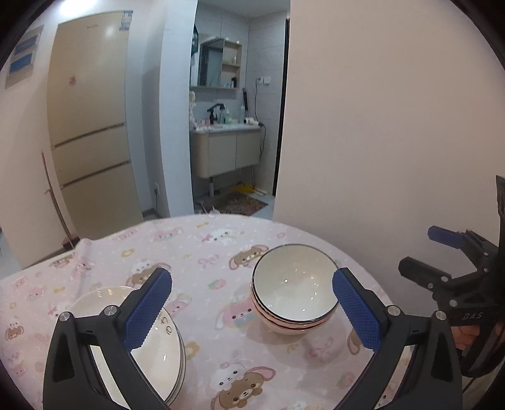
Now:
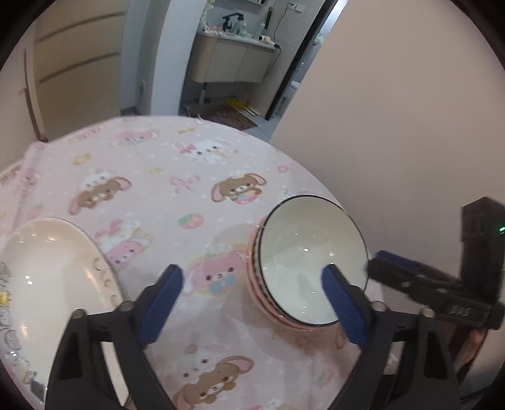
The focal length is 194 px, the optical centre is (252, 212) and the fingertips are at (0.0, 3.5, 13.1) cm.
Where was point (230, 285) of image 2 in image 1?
[250, 320]
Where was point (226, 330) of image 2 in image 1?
[250, 350]
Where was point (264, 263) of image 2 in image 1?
[263, 295]
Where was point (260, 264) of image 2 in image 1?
[257, 294]
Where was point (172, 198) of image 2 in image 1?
[201, 272]
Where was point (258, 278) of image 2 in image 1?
[261, 306]
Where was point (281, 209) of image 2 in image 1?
[264, 258]
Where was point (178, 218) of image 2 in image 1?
[208, 284]
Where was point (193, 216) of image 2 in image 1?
[218, 281]
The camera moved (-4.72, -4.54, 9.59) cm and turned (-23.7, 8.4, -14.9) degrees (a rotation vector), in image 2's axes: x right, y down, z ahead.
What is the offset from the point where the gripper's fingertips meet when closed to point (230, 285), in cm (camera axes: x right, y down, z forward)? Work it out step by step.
Match in image 1: (250, 320)
Lens distortion: too large to triangulate
Estimated depth ≈ 20.1 cm
Right of the camera ≈ -2.4 cm
Down from the camera ≈ 8.0 cm
From the fingertips = (right, down, depth) - fingertips = (-2.4, 8.0, 20.1) - (0.0, 3.5, 13.1) = (-2.4, 4.5, 7.0) cm
Would the fingertips close on that exact spot? no
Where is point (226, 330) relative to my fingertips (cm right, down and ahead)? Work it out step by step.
Match in image 1: (250, 350)
Lens distortion: too large to triangulate
Estimated depth ≈ 17.1 cm
Right of the camera ≈ -2.7 cm
Down from the camera ≈ 12.0 cm
From the fingertips = (right, down, depth) - fingertips = (-2.7, 12.0, 17.1) - (0.0, 3.5, 13.1) = (-2.7, 8.5, 4.0) cm
Would the fingertips close on that exact spot? no
